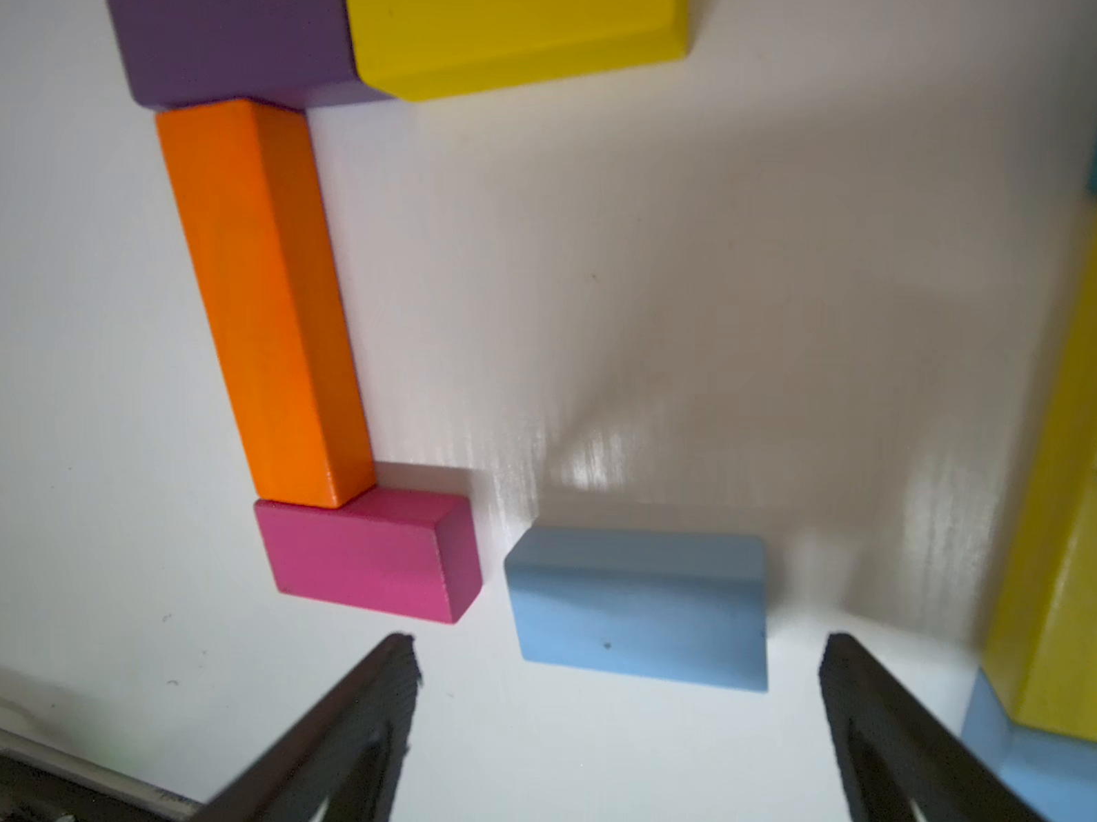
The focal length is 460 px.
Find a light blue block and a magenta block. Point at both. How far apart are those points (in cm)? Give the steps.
Light blue block: pixel (639, 614), depth ≈ 10.4 cm
Magenta block: pixel (368, 555), depth ≈ 12.5 cm
Gap across the image ≈ 7.2 cm
Depth gap = 12.5 − 10.4 = 2.1 cm
Straight-line distance = √(gap across the image² + depth gap²) = √(7.2² + 2.1²) = 7.5 cm
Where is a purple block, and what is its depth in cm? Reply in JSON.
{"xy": [232, 47], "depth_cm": 9.6}
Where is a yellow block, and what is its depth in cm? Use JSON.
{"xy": [517, 40], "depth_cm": 8.1}
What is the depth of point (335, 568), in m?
0.129
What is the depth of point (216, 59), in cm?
9.7
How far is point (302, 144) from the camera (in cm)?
10.7
